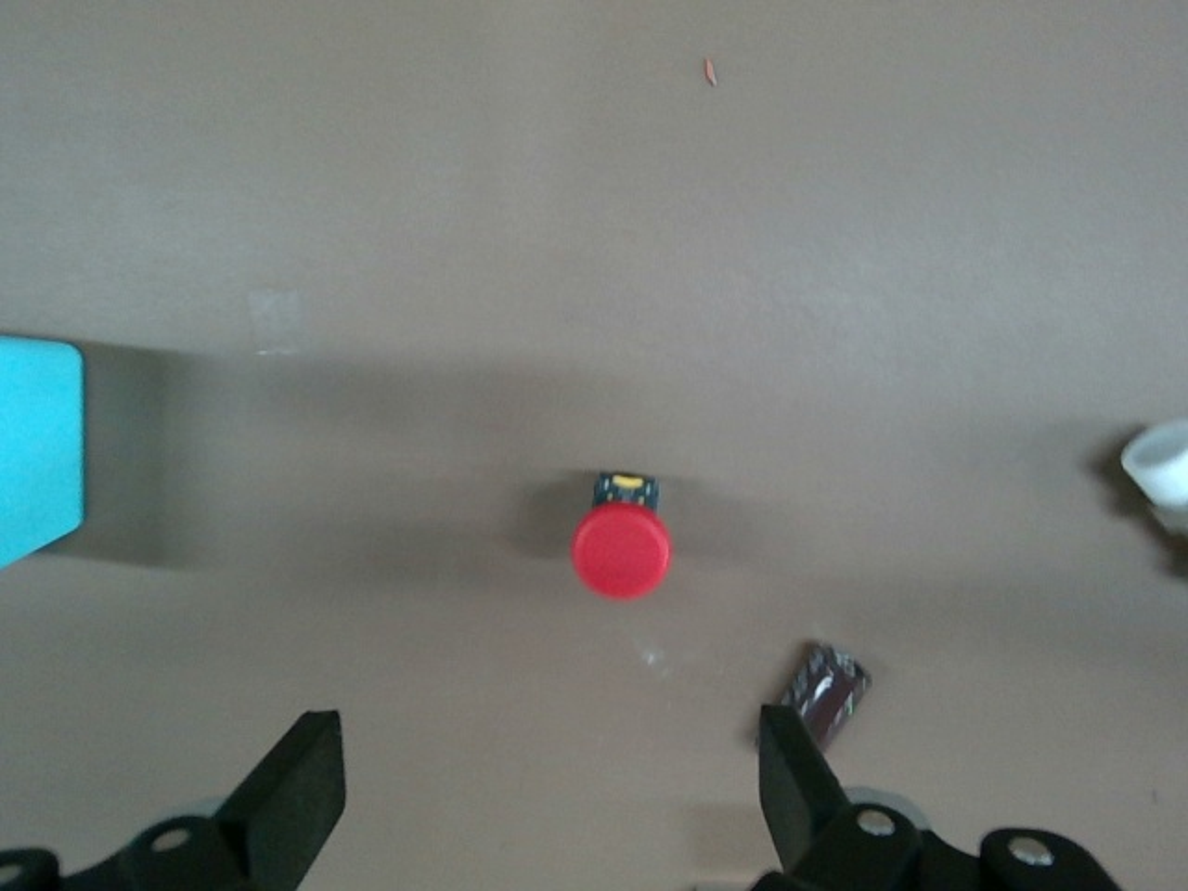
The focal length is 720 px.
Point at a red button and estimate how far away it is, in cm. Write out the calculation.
Pixel: (619, 550)
Opposite edges: (570, 551), (671, 551)
Apparent span = 671 - 570 = 101 px
True span: about 3.8 cm
Depth = focal length * true span / apparent span = 720 * 3.8 / 101 = 27.1 cm
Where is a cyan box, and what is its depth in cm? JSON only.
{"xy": [38, 446], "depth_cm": 32.1}
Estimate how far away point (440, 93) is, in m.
0.322
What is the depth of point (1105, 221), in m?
0.322
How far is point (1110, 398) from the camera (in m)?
0.336
